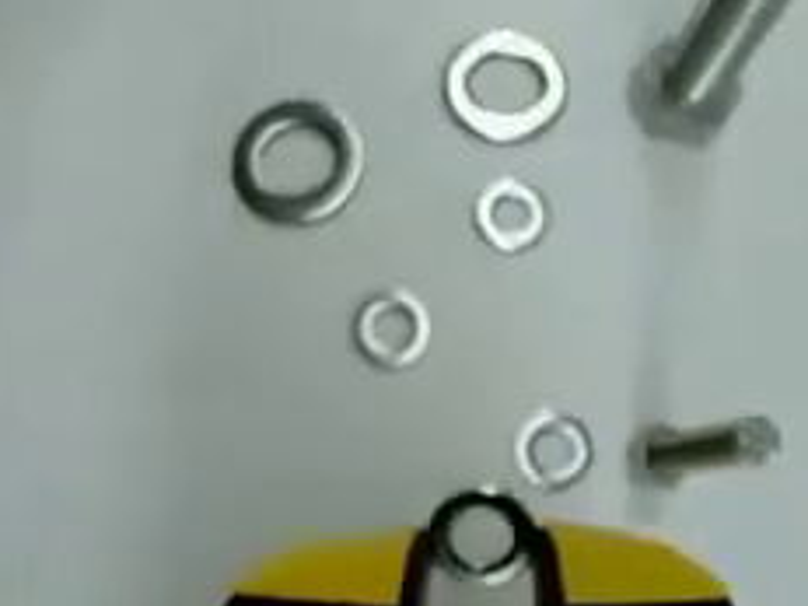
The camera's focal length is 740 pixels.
How wide do my fingers need to spread to hold the small washer seen at (505, 47) (centimeters)? Round it. Answer in JSON. Answer: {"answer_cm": 3}
